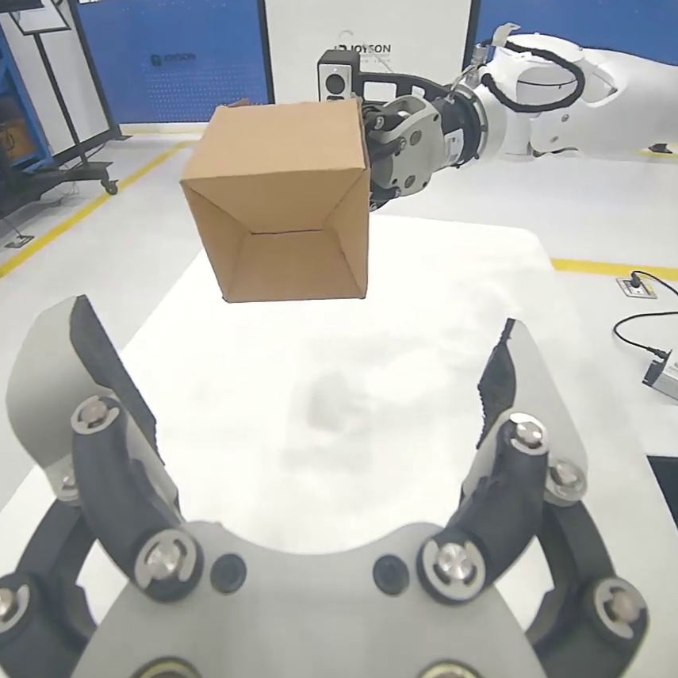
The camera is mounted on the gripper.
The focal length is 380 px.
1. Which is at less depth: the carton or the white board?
the carton
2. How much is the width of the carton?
Somewhere near 0.08 m.
